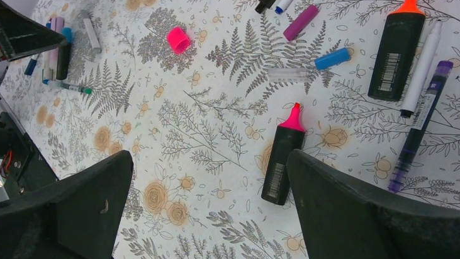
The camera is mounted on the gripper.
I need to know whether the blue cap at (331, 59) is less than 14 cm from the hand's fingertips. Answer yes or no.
No
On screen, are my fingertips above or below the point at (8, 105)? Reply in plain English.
The fingertips appear below the point at (8, 105) in the image.
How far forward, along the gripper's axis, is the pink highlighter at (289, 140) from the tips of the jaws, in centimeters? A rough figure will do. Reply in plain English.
Estimated 7 cm.
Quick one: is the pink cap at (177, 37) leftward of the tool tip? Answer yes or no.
Yes
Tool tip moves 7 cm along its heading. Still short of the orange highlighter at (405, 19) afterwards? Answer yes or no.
Yes
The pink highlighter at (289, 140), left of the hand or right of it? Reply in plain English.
Easy: right.
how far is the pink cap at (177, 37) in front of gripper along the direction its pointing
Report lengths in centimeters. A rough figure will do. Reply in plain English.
Close to 24 cm.
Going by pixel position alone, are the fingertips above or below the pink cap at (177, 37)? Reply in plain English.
In the picture, the fingertips are below the pink cap at (177, 37).
